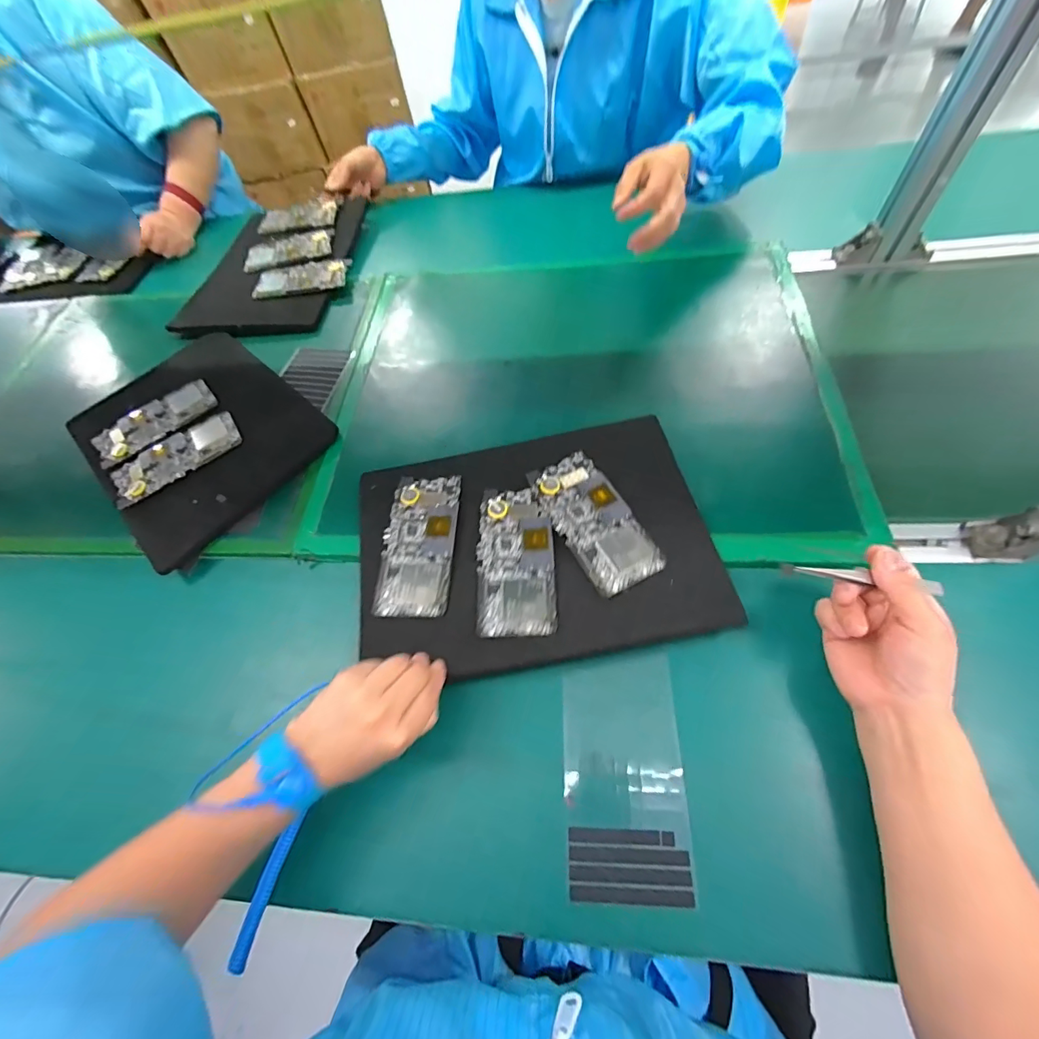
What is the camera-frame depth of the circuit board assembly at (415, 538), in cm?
46.3
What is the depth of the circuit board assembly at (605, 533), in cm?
45.1
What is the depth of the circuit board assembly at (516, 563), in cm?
44.0
